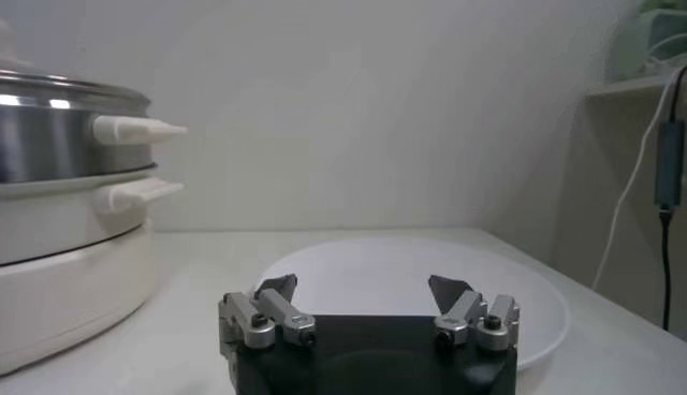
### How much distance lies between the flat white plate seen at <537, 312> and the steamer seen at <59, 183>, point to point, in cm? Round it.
Taking depth into account, the flat white plate seen at <537, 312> and the steamer seen at <59, 183> are 44 cm apart.

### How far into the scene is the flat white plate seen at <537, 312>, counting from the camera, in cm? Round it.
In this image, the depth of the flat white plate seen at <537, 312> is roughly 36 cm.

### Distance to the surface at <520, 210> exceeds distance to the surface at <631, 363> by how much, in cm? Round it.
Depth-wise, the surface at <520, 210> exceeds the surface at <631, 363> by 47 cm.

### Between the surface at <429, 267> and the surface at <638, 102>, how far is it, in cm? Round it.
The estimated distance from the surface at <429, 267> to the surface at <638, 102> is 63 cm.

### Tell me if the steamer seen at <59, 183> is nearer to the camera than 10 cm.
no

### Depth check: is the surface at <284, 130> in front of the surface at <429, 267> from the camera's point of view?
no

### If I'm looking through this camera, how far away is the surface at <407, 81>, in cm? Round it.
In camera coordinates, the surface at <407, 81> has a depth of 69 cm.

